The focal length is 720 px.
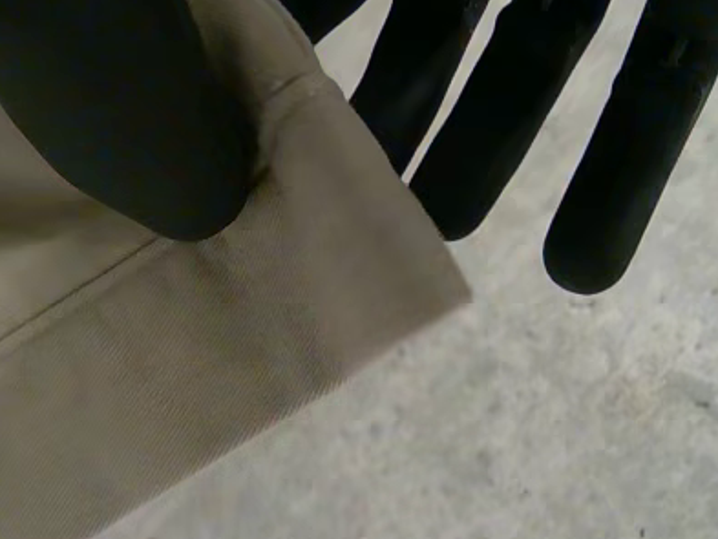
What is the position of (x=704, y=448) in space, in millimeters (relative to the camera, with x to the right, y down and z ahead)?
(293, 152, 604)

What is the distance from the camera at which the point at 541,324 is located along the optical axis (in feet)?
2.183

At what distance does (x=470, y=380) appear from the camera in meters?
0.671

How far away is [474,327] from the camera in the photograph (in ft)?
2.234

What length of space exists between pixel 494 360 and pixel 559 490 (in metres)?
0.127

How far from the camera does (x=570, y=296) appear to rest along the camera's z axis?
66.5 centimetres

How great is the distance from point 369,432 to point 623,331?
25.1 cm

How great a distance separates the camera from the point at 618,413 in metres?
0.629

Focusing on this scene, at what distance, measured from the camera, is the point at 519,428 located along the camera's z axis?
64.9 cm

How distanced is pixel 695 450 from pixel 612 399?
0.254 feet

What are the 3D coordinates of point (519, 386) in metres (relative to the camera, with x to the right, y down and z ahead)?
(0.147, 0.107, 0.658)

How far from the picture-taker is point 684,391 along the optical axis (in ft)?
2.032

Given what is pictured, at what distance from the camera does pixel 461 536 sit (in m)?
0.639

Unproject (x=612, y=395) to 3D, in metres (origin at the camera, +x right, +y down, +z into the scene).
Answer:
(0.225, 0.112, 0.635)

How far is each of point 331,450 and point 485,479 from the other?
0.481ft

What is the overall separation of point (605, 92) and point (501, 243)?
182mm

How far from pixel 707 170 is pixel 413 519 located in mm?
419

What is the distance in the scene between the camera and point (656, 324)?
63.9 cm
